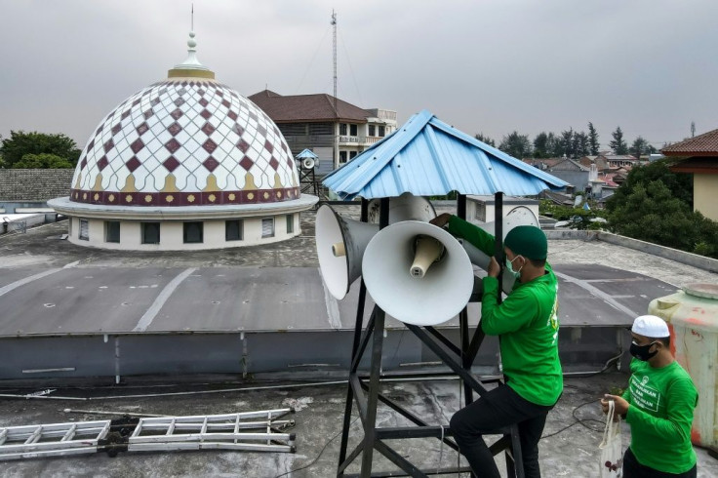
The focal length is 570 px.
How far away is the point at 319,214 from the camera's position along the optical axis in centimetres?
518

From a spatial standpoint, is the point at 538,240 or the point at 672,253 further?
the point at 672,253

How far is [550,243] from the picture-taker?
18.2 meters

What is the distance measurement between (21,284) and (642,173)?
37.3 meters

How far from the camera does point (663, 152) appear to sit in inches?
1137

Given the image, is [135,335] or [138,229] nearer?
[135,335]

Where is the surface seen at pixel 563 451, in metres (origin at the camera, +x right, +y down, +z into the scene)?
(2.22, 2.31, 6.23)

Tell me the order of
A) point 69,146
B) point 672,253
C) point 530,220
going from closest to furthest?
1. point 530,220
2. point 672,253
3. point 69,146

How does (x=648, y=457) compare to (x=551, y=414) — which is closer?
(x=648, y=457)

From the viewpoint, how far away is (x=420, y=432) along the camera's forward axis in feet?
14.3

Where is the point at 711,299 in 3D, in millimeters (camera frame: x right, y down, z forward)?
(3974, 687, 6445)

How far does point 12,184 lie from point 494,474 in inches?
1637

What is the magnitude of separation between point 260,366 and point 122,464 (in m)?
2.47

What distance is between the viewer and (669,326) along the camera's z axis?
6625mm

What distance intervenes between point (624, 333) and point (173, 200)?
37.8 ft

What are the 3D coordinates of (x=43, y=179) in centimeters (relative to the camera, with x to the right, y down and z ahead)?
(-2148, -408, 3894)

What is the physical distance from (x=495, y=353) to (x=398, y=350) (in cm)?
143

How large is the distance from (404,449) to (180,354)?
11.2 ft

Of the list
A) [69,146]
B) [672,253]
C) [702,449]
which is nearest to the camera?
[702,449]

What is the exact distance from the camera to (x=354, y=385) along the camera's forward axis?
5.06 meters

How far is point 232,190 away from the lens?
52.2 ft

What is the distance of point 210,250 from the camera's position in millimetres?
15617

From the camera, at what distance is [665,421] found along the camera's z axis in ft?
12.6
